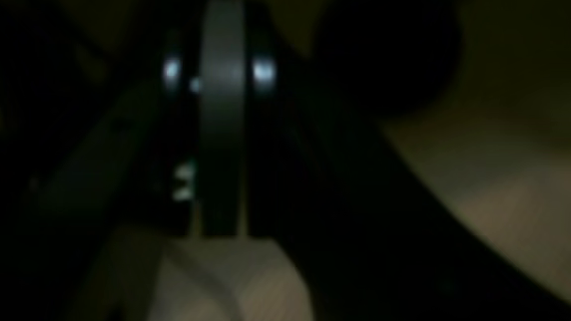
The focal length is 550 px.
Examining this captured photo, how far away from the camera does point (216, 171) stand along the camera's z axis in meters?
0.091

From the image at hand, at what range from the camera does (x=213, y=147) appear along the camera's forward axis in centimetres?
9.0

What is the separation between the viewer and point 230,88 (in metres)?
0.089

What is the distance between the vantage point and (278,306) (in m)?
0.600

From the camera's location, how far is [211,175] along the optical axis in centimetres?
9.1
